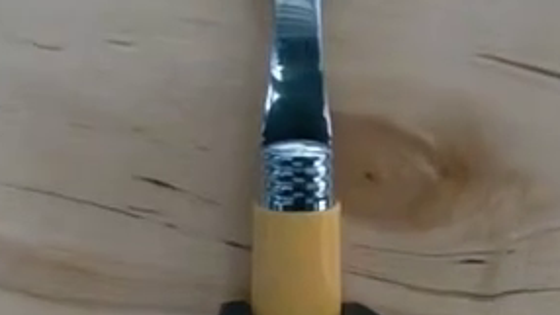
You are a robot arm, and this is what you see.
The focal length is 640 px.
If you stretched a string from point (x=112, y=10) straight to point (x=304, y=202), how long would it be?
As the crow flies, point (x=112, y=10) to point (x=304, y=202) is 0.037 meters.
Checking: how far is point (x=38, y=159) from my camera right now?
The camera depth at point (x=38, y=159) is 0.089 meters.
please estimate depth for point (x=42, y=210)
Looking through the camera, point (x=42, y=210) is about 0.090 meters away.
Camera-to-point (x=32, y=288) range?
The distance between the lens and point (x=32, y=288) is 0.093 meters.
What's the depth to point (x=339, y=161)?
Point (x=339, y=161) sits 0.091 meters from the camera.
